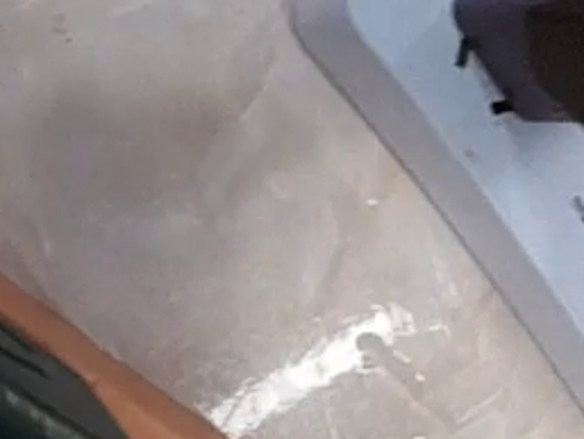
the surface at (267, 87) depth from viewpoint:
153 mm
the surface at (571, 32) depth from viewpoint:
106 mm
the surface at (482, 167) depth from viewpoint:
142 mm
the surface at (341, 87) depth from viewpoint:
157 mm
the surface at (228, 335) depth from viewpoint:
154 mm
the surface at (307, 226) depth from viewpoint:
159 mm
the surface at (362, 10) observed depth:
130 mm
